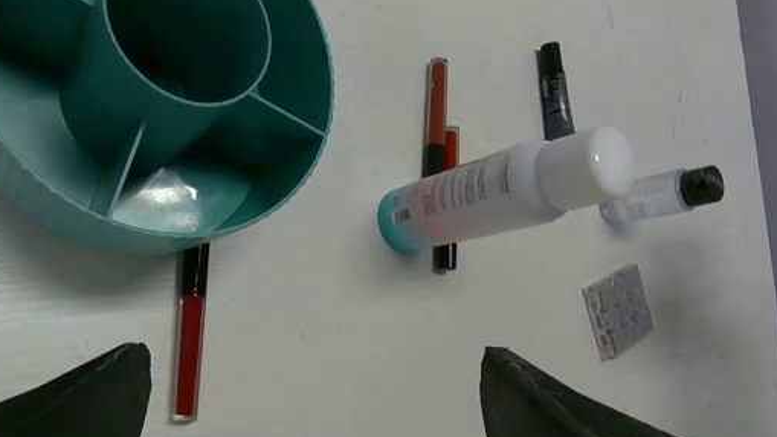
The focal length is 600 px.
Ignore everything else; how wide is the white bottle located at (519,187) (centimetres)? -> Something like 4.2 centimetres.
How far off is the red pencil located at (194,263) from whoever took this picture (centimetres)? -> I'd estimate 31.9 centimetres.
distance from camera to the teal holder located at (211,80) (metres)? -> That's 0.282 metres.
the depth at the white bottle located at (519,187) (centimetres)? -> Roughly 30.0 centimetres from the viewpoint.
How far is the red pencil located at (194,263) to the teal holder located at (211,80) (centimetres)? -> Best guess: 9.4 centimetres.
